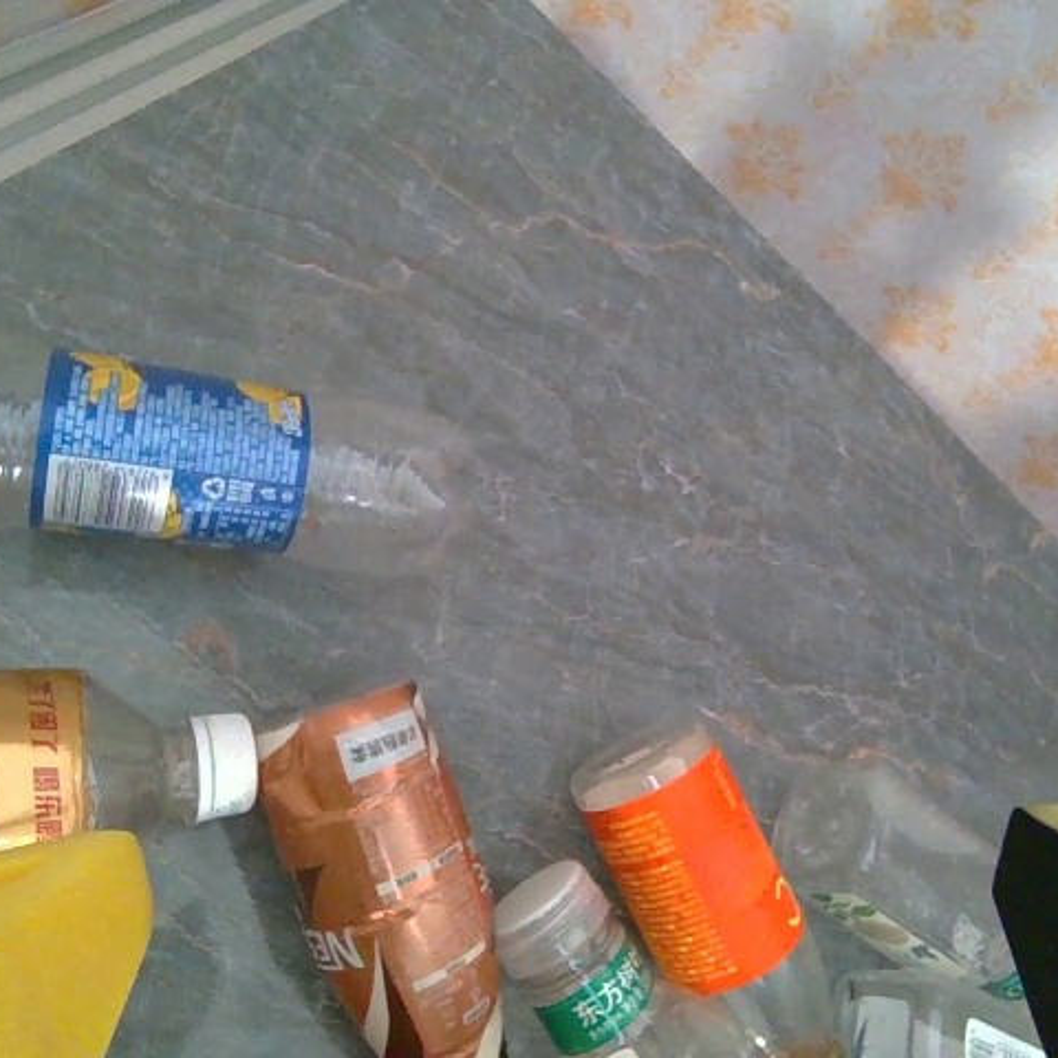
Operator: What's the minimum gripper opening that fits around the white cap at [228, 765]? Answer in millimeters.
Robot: 16
